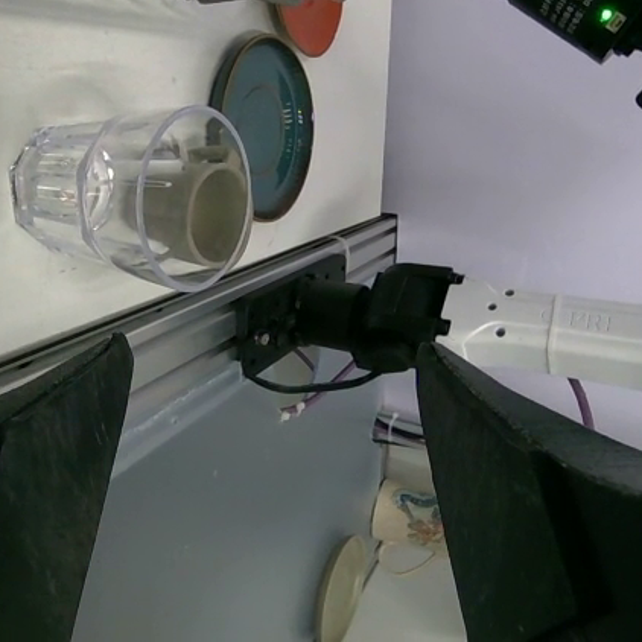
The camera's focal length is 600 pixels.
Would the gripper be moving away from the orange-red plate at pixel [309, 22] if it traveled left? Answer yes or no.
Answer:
Yes
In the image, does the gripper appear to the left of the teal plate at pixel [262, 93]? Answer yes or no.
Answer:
No
